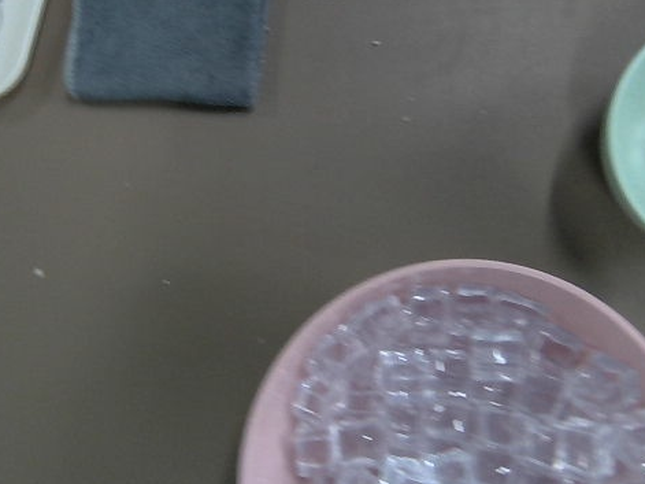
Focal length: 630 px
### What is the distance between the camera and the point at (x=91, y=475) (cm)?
38.8 centimetres

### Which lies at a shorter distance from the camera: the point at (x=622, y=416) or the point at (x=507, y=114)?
the point at (x=622, y=416)

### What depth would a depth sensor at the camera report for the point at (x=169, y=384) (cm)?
38.9 centimetres

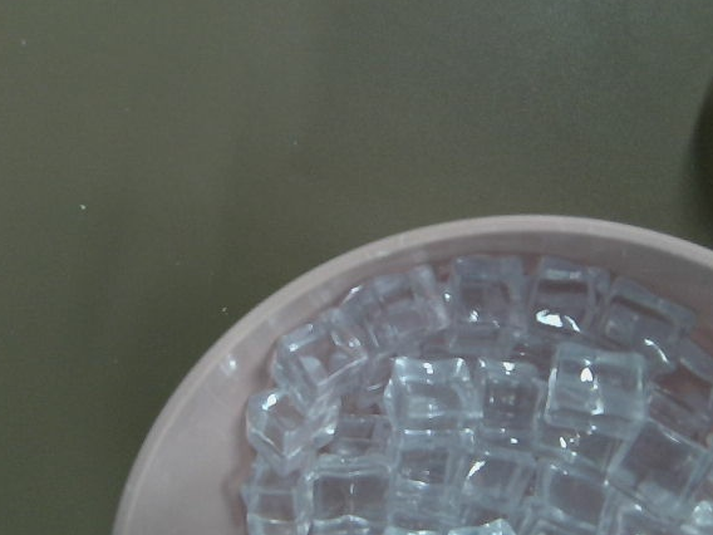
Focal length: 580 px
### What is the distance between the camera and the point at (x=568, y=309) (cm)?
16.5 centimetres

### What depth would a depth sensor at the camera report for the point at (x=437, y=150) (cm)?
22.3 centimetres

